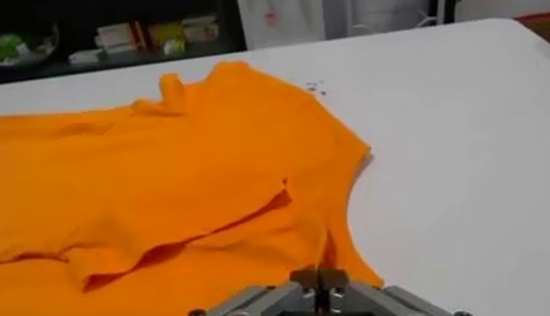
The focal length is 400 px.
Where along the depth axis is the sleeve at <195, 240>, counting from the camera (millimetres)?
about 280 mm
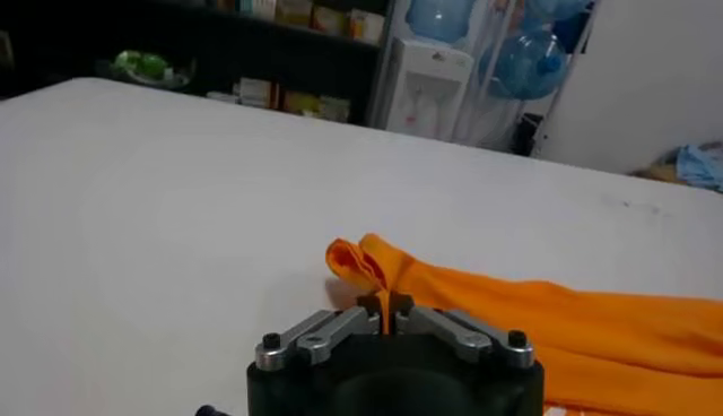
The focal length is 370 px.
Where along the depth axis is pixel <480, 33>, counting from the camera (millimetres)?
about 1770 mm
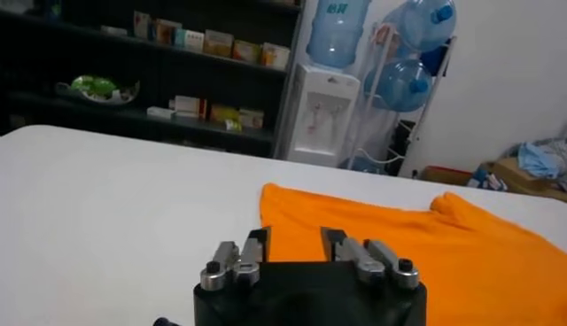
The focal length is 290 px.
Where along the depth axis is the shirt at <416, 252>, counting from the camera (millimetres)?
about 407 mm
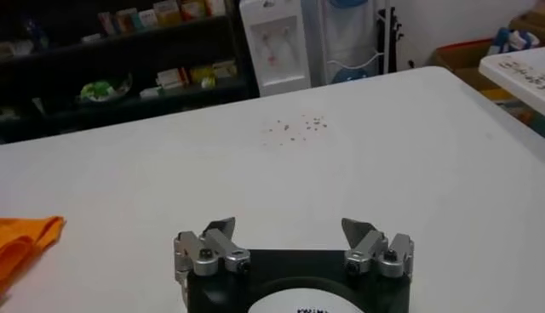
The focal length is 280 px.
Where along the depth axis is pixel <337, 62>, counting from the camera (millimetres)?
about 1706 mm
